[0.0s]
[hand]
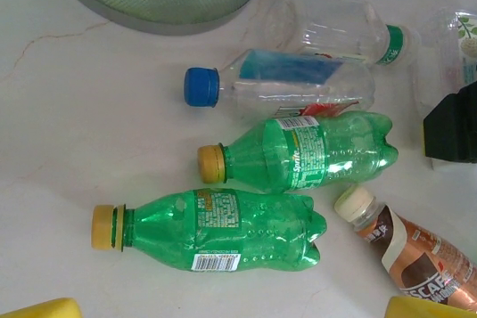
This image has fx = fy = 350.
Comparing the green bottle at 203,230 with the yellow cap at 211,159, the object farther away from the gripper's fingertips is the yellow cap.
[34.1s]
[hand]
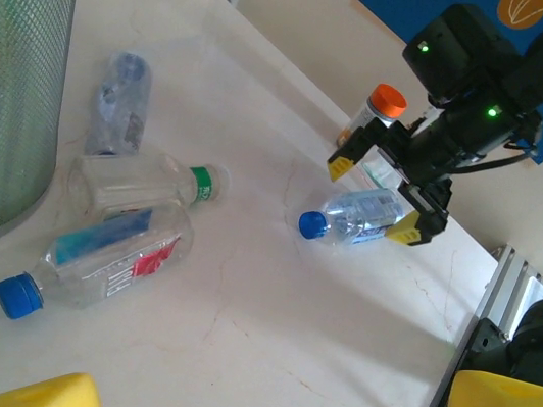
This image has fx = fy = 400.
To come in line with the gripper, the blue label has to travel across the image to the right.
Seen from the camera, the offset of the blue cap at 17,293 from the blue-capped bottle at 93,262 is 0.044 m to the left, 0.021 m down and 0.026 m back.
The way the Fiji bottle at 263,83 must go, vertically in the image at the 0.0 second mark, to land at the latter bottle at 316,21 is up.
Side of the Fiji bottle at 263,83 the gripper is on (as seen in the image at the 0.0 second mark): left
